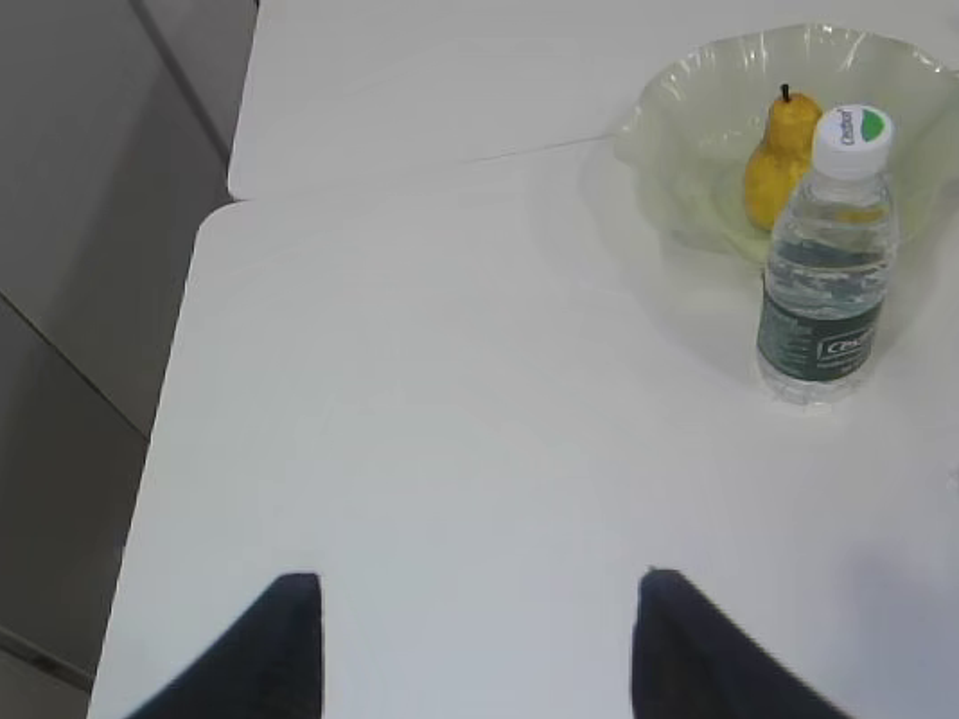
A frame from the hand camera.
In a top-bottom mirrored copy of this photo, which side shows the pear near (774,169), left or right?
right
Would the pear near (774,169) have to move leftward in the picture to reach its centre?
yes
